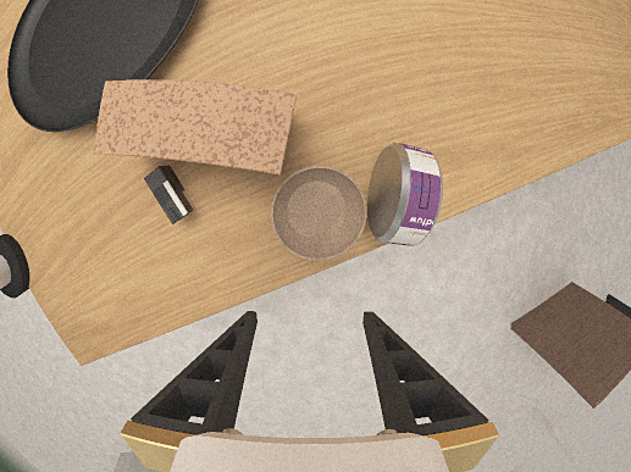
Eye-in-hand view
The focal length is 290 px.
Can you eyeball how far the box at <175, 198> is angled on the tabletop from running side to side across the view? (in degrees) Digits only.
61
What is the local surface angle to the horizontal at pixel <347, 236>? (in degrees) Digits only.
57
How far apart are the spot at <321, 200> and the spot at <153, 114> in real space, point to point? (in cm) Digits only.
16
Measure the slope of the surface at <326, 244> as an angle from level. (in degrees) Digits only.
53
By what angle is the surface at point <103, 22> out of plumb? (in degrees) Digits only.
90
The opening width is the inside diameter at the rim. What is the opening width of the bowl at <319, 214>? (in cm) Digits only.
8
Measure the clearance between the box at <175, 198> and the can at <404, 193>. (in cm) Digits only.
16
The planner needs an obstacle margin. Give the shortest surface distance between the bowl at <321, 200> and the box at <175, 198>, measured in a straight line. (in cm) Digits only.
7
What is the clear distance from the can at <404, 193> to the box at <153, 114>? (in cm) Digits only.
8
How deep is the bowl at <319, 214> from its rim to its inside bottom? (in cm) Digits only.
2
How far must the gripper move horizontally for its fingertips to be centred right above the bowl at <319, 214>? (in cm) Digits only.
3
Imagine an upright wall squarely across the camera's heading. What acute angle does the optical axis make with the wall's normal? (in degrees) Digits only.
73
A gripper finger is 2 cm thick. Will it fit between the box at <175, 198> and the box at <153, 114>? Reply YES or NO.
NO
